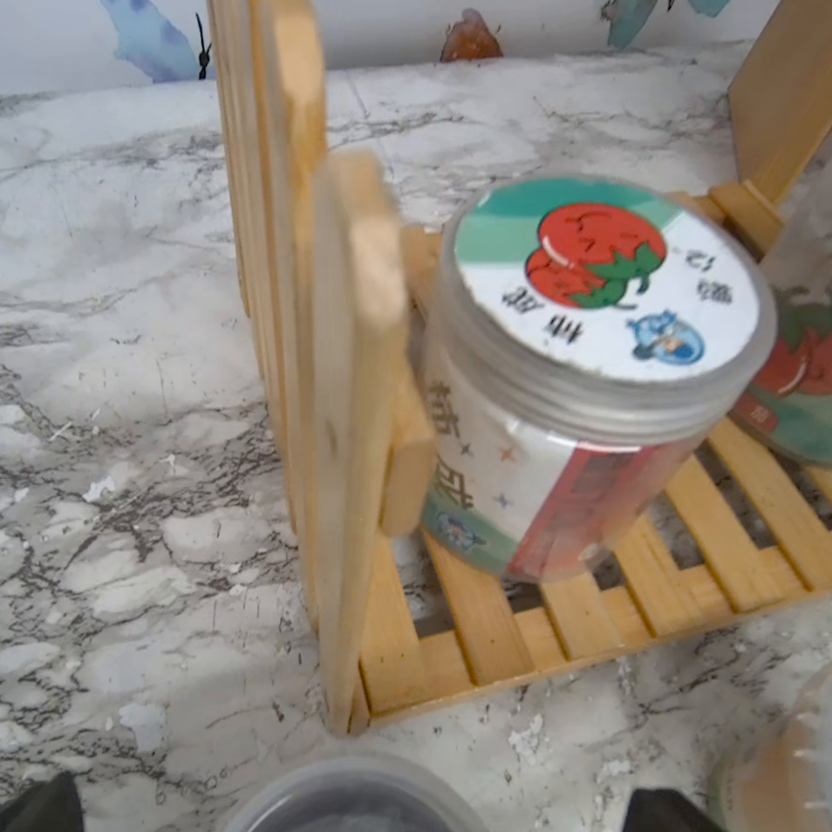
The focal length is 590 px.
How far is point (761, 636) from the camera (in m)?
0.213
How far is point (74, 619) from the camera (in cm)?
20.4
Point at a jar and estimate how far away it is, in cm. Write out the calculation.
Location: (600, 313)
Edges: (436, 286), (684, 460)
Size in the image = √((684 - 436)² + (460 - 286)²) = 303 px
Actual size ≈ 7.2 cm
Depth = focal length · actual size / size in the image = 590 · 7.2 / 303 = 14.0 cm
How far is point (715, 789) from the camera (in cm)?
18.1
